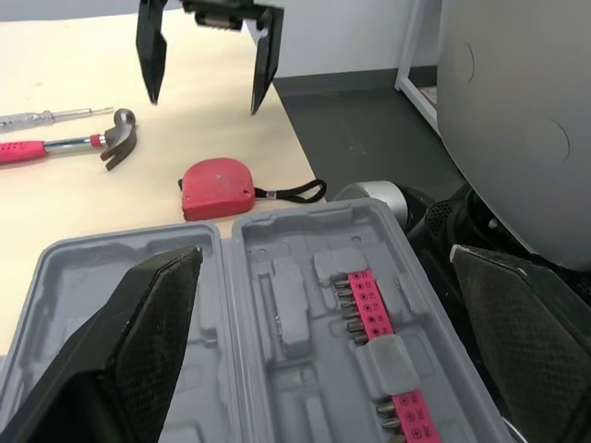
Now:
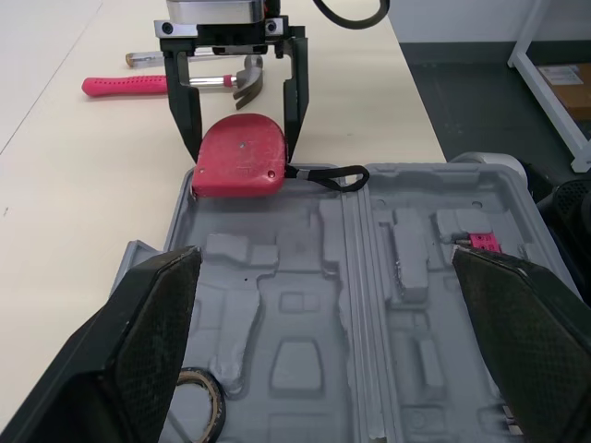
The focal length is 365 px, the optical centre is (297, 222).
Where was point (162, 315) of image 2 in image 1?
on the gripper
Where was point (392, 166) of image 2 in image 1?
[268, 214]
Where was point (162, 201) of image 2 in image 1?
[16, 288]
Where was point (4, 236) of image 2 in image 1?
out of view
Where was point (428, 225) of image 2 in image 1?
[307, 270]
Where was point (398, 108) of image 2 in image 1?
[275, 151]
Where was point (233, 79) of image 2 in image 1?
[101, 139]
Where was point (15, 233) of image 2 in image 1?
out of view
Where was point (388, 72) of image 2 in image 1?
[264, 115]
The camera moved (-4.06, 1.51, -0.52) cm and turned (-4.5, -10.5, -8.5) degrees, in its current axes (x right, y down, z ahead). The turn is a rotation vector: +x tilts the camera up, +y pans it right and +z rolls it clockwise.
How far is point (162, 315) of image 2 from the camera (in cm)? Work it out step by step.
Match in image 1: it moves with the camera, so can't triangulate
Depth by eye ≈ 7.2 cm
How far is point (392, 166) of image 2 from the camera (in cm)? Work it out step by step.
Match in image 1: (268, 214)
Lens distortion: small
With the camera's turn undone = (268, 214) rotated by (4.5, 10.5, 8.5) degrees = (339, 186)
Parallax in x = 339 - 392 = -53 px
Pixels from centre = 339 - 297 = 42 px
Depth = (focal length · move right - pixels from centre · move ahead) / parallax = (365 · (-4.06) - 42 · (-0.52)) / (-53) = (-1481.9 - (-21.84)) / (-53) = -1460.06 / (-53) = 27.5 cm
